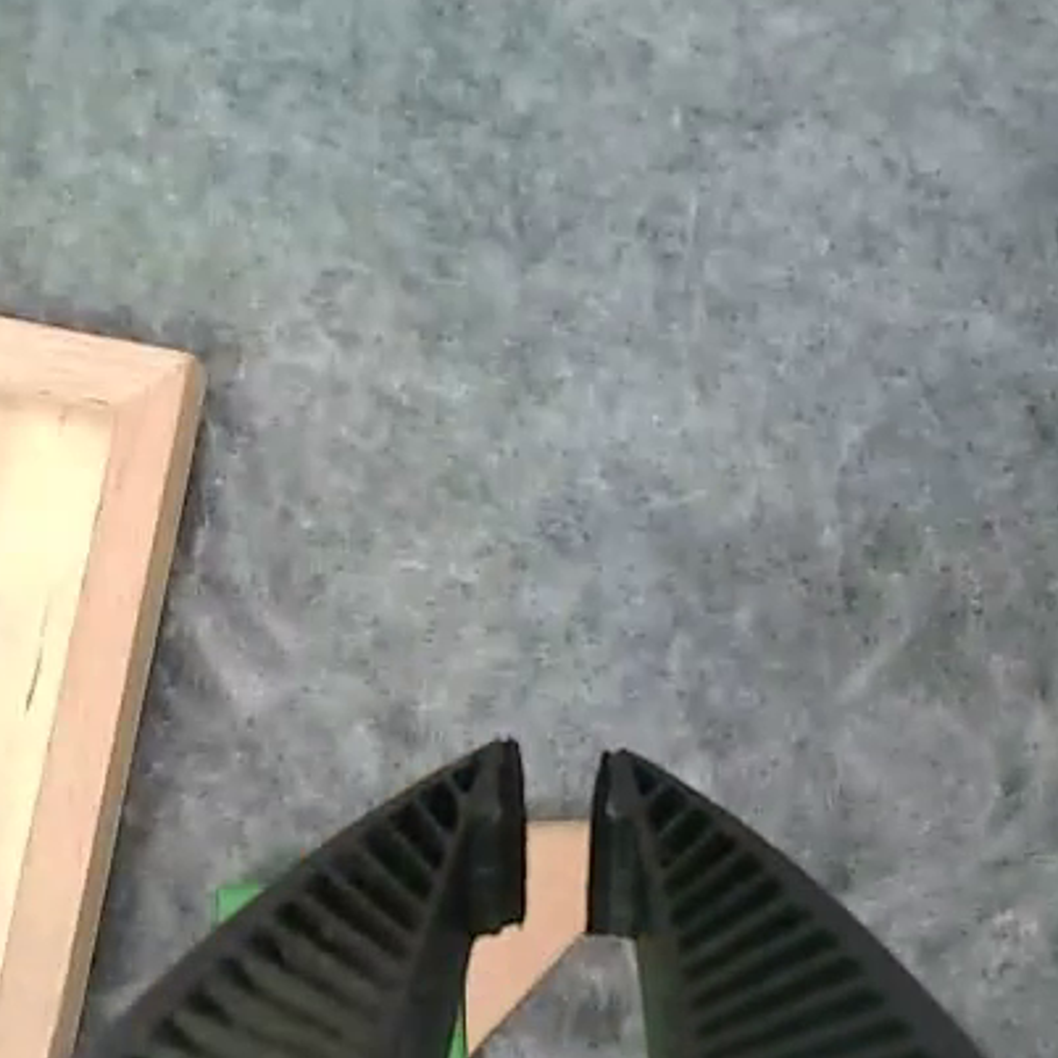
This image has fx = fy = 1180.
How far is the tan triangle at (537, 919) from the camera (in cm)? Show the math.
Actual span ~ 3.8 cm
Endpoints: (481, 1046), (581, 822)
Span in the image = sqrt((581 - 481)**2 + (1046 - 822)**2) = 245 px
Distance = focal length * actual span / span in the image = 1180 * 3.8 / 245 = 18.3 cm
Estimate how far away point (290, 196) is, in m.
0.196
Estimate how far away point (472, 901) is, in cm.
11.6
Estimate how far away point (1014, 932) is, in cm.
19.3
